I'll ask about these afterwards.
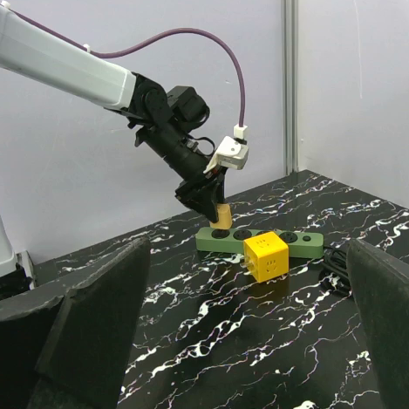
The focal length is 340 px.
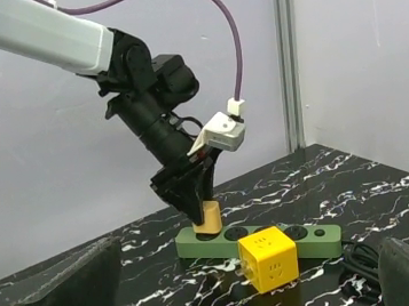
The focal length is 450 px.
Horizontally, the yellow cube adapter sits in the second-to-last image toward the right.
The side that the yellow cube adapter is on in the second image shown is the right.
